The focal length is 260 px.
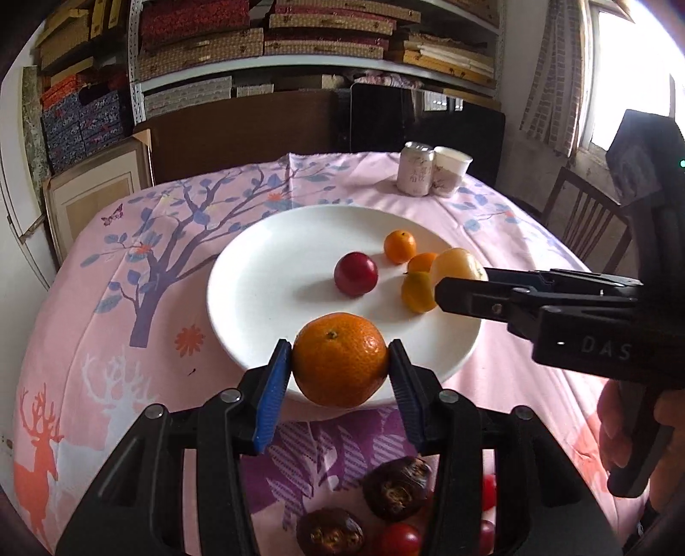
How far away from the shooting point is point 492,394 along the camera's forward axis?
0.606ft

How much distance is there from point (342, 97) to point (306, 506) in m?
1.262

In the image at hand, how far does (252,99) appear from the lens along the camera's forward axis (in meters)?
0.852

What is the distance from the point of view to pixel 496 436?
6.2cm

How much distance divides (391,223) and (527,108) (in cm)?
150.6

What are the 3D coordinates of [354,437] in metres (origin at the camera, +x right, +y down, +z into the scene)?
(0.011, 0.111, 0.164)

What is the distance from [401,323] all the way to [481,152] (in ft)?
4.729

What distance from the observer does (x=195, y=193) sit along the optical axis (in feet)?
1.392

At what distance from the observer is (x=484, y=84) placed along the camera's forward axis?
3.311 ft

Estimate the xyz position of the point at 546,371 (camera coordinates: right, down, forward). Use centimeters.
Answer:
(21.0, 9.1, 19.4)

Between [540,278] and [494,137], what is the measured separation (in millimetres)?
1526

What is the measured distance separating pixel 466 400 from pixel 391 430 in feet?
0.390

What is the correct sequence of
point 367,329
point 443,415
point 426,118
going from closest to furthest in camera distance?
1. point 443,415
2. point 367,329
3. point 426,118

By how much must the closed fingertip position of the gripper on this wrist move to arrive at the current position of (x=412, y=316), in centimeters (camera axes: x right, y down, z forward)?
(7.0, -0.2, 11.2)

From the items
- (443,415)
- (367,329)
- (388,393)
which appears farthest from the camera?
(388,393)

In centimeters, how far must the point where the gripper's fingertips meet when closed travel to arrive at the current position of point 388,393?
5.4

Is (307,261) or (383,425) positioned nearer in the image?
(383,425)

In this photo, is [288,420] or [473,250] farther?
[473,250]

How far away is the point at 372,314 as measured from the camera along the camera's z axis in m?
0.242

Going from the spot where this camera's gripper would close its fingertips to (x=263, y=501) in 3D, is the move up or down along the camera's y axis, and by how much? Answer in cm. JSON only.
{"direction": "down", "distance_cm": 11.1}

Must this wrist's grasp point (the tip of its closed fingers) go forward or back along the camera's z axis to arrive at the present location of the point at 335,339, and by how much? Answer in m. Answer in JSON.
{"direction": "back", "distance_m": 0.020}

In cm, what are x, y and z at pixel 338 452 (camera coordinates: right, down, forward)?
(-0.1, 11.9, 15.5)

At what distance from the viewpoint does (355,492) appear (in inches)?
5.26

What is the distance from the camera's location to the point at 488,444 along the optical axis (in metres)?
0.063

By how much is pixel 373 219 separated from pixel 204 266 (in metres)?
0.216

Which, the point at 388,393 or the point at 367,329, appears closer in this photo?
the point at 367,329

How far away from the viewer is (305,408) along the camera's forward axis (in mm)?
179
